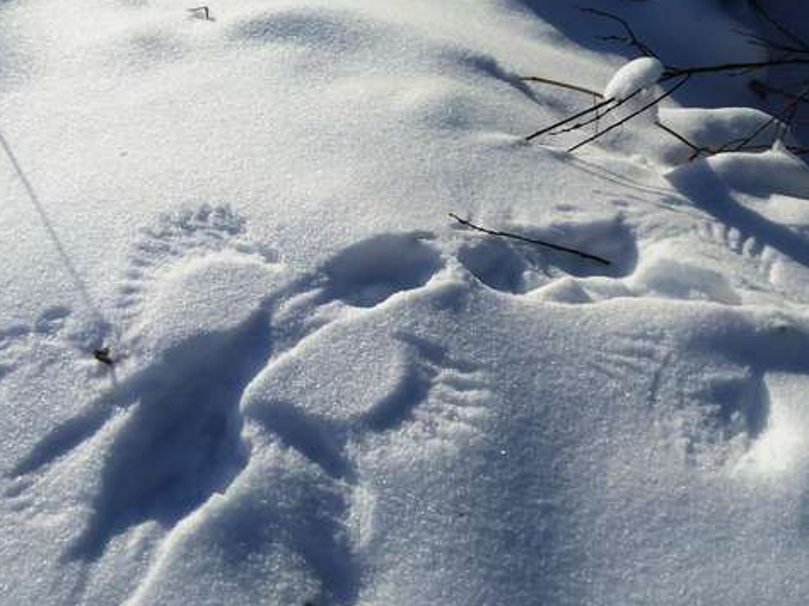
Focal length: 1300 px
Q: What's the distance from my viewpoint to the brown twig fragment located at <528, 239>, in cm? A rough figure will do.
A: It's 123 cm away.
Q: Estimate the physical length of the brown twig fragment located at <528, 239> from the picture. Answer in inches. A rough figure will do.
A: Roughly 6 in.
